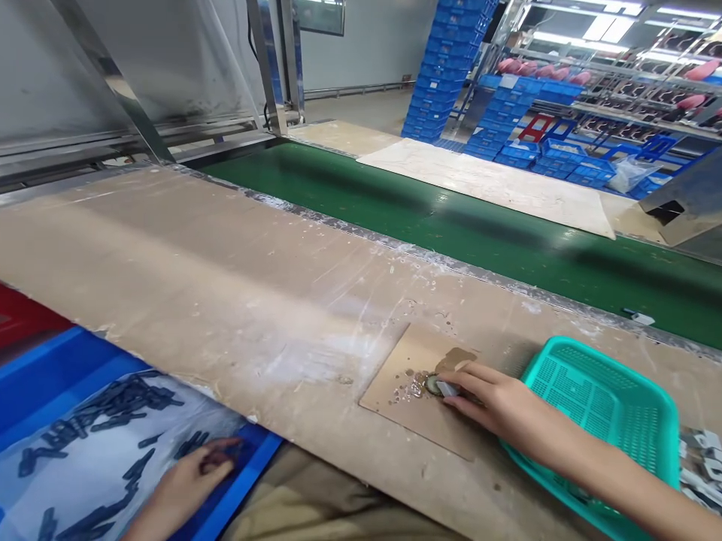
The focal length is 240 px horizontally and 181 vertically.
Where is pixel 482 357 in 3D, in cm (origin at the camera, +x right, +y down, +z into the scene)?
(17.7, 16.9, 34.3)

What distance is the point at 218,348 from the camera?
320 mm

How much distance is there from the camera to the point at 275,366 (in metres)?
0.308

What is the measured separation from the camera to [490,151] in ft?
8.485

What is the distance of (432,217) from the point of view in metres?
0.594

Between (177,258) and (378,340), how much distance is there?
14.74 inches

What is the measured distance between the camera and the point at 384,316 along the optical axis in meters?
0.377

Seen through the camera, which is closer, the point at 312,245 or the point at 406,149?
the point at 312,245

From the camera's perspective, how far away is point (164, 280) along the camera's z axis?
38.1 cm

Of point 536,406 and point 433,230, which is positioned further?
point 433,230

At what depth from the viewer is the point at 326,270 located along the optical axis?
1.395 ft

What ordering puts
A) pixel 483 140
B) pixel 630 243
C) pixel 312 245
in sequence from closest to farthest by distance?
pixel 312 245 → pixel 630 243 → pixel 483 140

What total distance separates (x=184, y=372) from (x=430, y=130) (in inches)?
133.56

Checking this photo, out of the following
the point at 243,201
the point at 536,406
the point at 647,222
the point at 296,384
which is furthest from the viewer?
the point at 647,222

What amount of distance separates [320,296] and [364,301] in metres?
0.073

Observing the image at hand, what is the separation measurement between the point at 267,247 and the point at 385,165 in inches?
22.67

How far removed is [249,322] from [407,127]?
315.6 cm

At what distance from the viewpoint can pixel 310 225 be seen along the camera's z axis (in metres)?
0.512

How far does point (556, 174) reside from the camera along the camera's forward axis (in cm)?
269.8

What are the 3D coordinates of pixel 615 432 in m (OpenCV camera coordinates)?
(0.322, 0.271, 0.288)

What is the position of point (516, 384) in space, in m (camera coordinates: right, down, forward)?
(0.153, 0.149, 0.229)

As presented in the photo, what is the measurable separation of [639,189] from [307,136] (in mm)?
4381

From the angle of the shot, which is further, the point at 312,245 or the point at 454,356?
the point at 312,245
